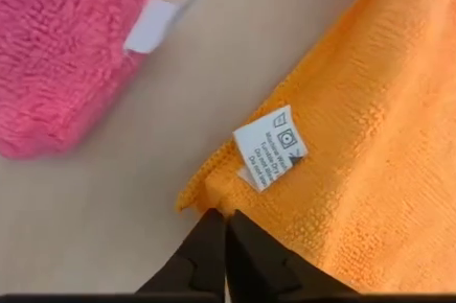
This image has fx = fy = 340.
Width-wise, the small white care label located at column 271, row 147 comes in at 2.1 cm.
The small white care label located at column 271, row 147 is at a depth of 11.3 cm.
